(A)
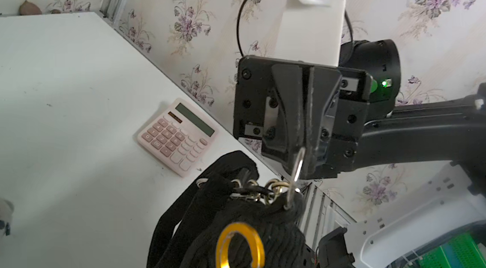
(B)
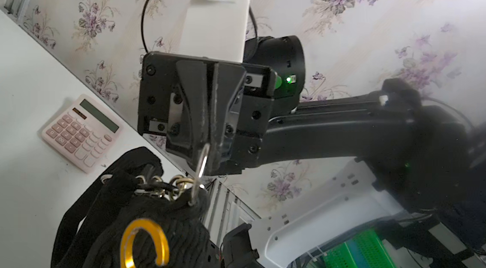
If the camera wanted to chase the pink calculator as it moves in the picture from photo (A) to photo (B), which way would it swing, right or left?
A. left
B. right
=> A
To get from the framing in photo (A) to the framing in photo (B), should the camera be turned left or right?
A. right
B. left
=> A
